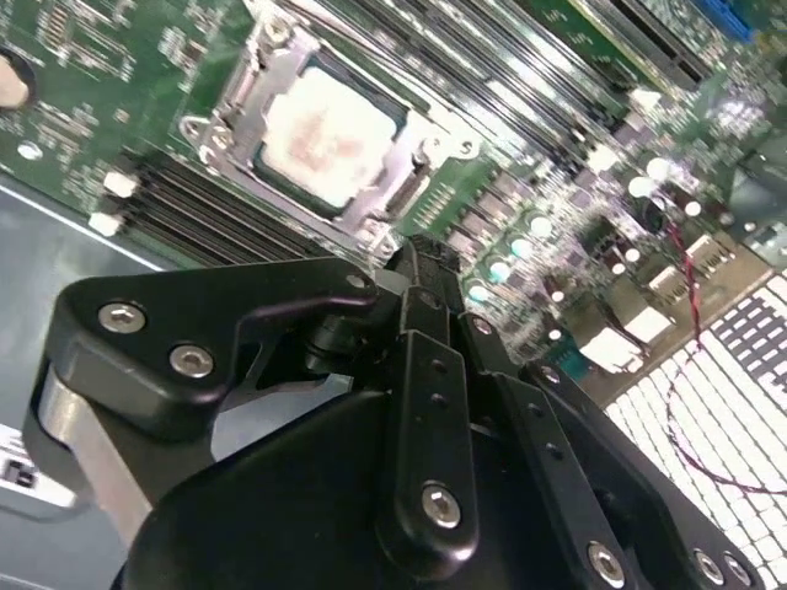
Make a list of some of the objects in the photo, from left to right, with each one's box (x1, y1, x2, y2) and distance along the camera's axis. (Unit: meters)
- black memory slot: [122, 152, 331, 266], 0.209 m
- perforated metal panel: [607, 277, 787, 589], 0.174 m
- black memory slot: [610, 0, 679, 60], 0.165 m

